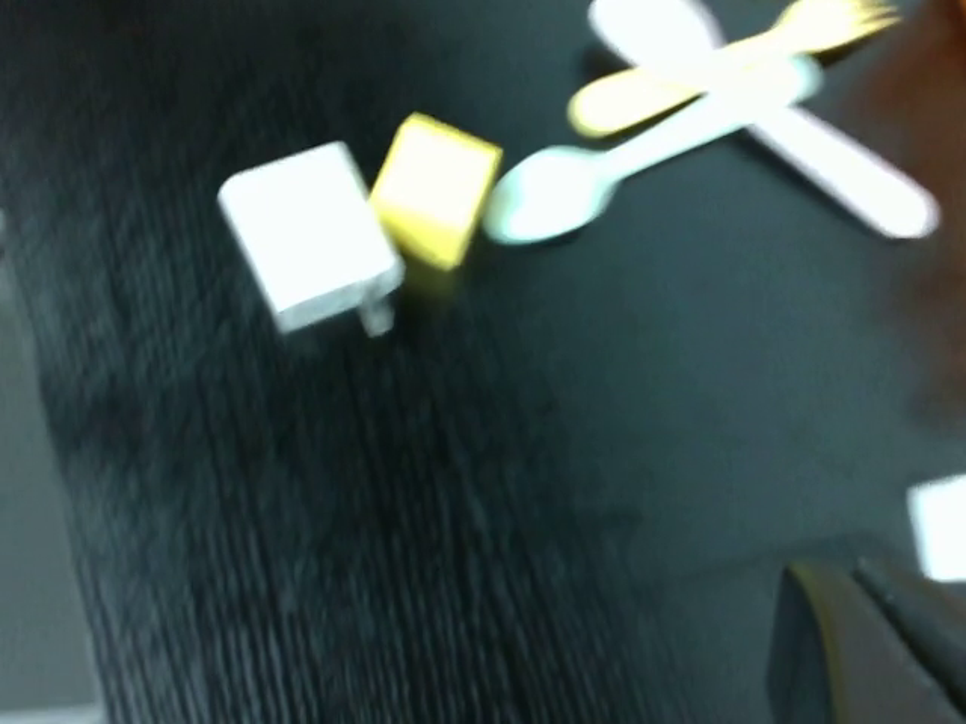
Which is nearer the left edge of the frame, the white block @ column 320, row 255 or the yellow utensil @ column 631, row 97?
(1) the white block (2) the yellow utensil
1
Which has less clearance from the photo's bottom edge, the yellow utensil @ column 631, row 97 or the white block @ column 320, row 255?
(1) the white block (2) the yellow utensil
1
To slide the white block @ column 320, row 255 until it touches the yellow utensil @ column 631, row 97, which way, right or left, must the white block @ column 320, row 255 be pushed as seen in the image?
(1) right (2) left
1
